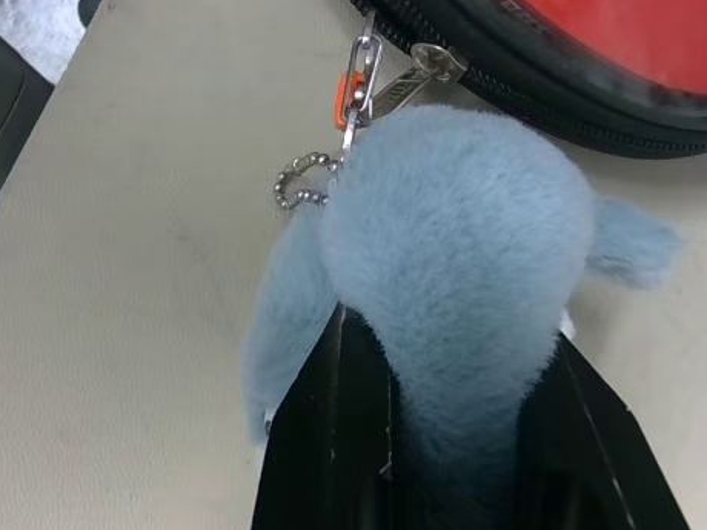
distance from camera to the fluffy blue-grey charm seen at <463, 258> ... 2.7in
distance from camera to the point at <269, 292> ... 5.3in
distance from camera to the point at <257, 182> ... 5.5in
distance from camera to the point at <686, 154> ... 6.0in
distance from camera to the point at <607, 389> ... 2.7in
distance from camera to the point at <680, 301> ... 6.1in
